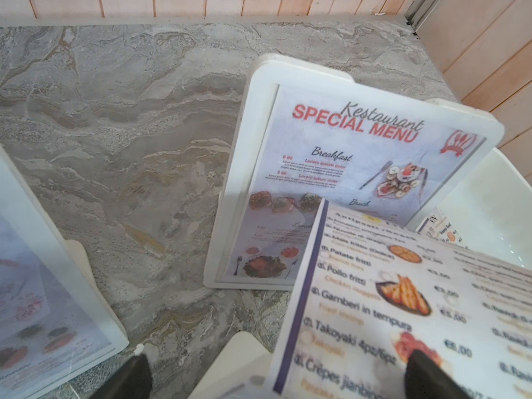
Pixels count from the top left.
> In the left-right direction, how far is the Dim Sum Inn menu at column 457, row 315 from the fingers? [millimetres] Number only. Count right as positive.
+80
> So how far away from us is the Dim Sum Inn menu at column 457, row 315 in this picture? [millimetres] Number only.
131
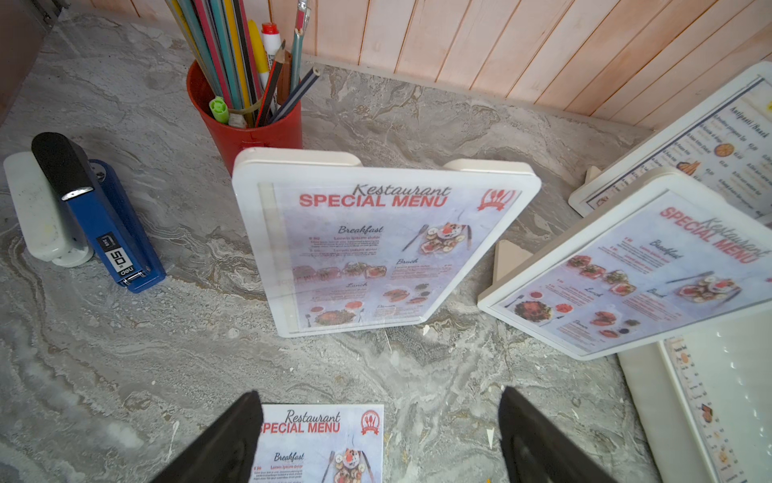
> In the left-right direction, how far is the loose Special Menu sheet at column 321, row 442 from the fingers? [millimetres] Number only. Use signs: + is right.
-57
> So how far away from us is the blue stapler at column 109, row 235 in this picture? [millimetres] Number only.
245
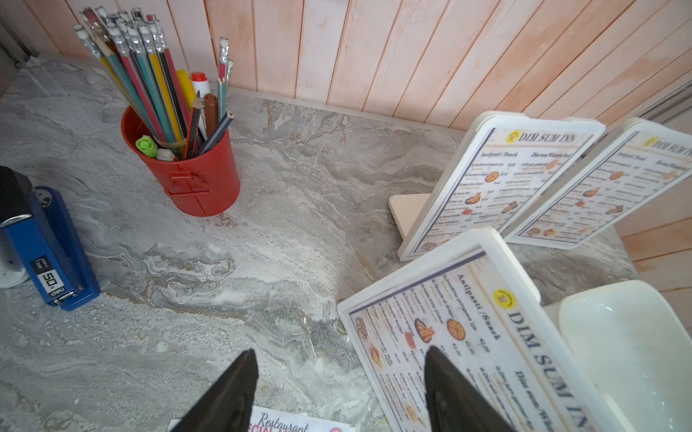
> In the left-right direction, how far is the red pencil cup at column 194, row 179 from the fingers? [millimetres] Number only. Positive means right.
-153
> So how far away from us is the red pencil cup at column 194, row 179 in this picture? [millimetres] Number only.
255
